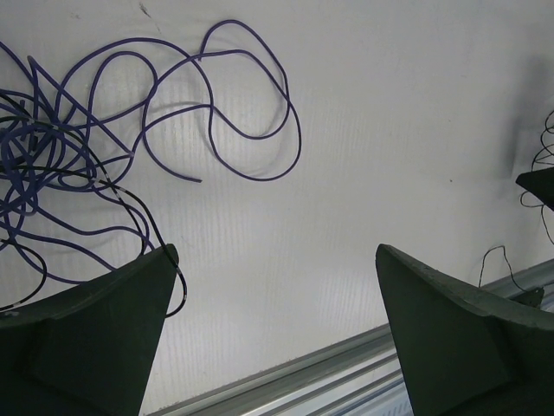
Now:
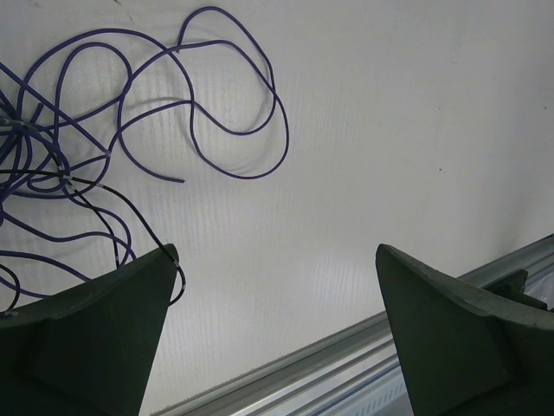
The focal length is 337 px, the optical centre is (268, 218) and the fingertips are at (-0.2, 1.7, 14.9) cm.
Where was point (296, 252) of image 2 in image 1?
[305, 257]
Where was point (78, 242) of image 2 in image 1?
[102, 236]
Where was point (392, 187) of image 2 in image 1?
[402, 196]
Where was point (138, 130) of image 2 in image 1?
[160, 131]
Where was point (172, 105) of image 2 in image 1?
[192, 108]
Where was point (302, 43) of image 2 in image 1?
[316, 55]
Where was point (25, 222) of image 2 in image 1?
[55, 215]
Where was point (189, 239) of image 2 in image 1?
[203, 237]
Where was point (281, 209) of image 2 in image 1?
[293, 212]
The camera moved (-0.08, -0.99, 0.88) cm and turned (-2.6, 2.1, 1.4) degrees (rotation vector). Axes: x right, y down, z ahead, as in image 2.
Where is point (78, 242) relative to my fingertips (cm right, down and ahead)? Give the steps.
Same point in image 1: (102, 236)
Lens distortion: small
Corrected for the turn = (102, 236) rotated by (2.6, -2.1, -1.4) degrees = (87, 225)
Shift in y = 225 - 242 = -17 px
Pixels from centre = 225 - 218 = 7 px
Depth = (focal length · move down - pixels from centre · move ahead) / shift = (337 · (-0.99) - 7 · 0.88) / (-17) = (-333.63 - 6.16) / (-17) = -339.79 / (-17) = 20.0 cm
Right of the camera = (x - centre x) · depth / focal length = (78 - 268) · 20.0 / 337 = -11.3 cm
Down from the camera = (y - centre y) · depth / focal length = (242 - 218) · 20.0 / 337 = 1.4 cm
Offset = (right, down, depth) - fingertips = (-11.3, 1.4, 20.0) - (-0.2, 1.7, 14.9) = (-11.1, -0.3, 5.1) cm
If I closed now, would that point be between the fingertips? no
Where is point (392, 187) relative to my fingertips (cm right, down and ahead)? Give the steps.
Same point in image 1: (402, 196)
Lens distortion: small
Corrected for the turn = (402, 196) rotated by (2.6, -2.1, -1.4) degrees = (388, 178)
Shift in y = 178 - 187 = -9 px, too small to triangulate
Depth by eye ≈ 32.3 cm
Right of the camera ≈ 12.1 cm
Down from the camera ≈ -3.0 cm
Offset = (right, down, depth) - fingertips = (12.1, -3.0, 32.3) - (-0.2, 1.7, 14.9) = (12.3, -4.7, 17.4) cm
If I closed now, would that point be between the fingertips? no
